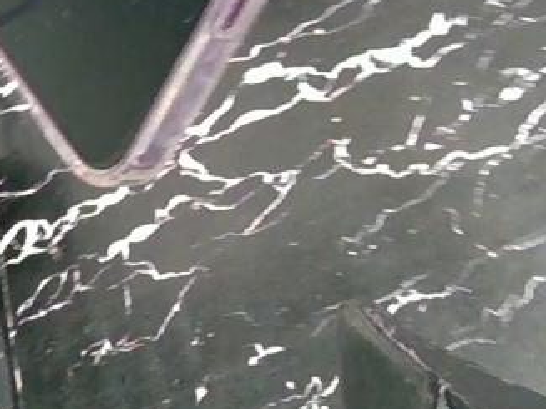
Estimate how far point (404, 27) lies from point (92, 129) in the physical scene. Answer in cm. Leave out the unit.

28

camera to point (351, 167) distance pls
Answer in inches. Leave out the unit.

14

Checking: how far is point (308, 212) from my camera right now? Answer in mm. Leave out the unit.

354

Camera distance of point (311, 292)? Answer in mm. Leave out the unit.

333

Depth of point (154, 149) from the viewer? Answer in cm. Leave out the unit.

13

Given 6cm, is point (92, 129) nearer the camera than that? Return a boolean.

false

